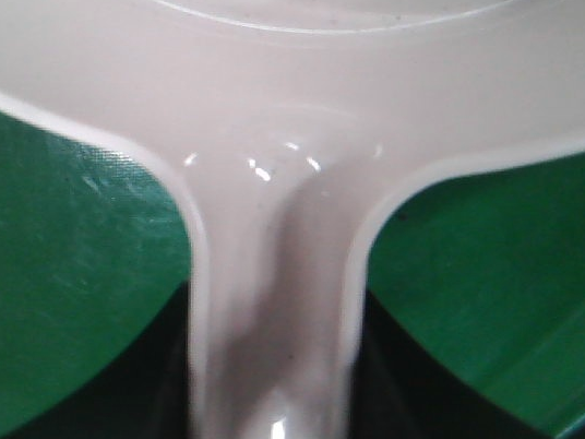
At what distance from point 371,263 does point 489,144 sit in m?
0.069

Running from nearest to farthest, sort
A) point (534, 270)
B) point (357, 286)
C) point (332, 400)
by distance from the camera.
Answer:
point (332, 400), point (357, 286), point (534, 270)

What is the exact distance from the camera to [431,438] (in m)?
0.068

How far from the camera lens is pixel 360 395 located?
7.8 centimetres

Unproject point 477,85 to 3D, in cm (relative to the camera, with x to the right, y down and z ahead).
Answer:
(3.8, -2.8, 11.2)

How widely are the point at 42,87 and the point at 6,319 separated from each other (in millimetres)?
133

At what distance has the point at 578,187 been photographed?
165 mm

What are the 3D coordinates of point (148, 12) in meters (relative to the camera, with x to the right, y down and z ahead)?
(-0.036, -0.052, 0.133)

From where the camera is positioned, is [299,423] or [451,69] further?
[451,69]

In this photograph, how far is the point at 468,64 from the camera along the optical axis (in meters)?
0.115

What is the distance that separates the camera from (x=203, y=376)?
0.082 meters

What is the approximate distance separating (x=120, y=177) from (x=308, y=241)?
88 mm

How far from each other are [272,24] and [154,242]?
0.085 meters

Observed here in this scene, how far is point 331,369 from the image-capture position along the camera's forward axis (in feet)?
0.280

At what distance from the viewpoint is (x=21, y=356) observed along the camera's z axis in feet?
0.705

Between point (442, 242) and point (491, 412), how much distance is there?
0.110m

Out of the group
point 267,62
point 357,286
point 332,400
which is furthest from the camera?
point 267,62

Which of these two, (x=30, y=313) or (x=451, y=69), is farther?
(x=30, y=313)

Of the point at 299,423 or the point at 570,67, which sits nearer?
the point at 299,423

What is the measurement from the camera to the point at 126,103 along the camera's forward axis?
0.111 metres

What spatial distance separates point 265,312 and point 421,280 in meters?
0.090

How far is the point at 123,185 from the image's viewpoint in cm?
17.1

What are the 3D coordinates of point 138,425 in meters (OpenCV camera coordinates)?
(-0.019, 0.026, 0.070)
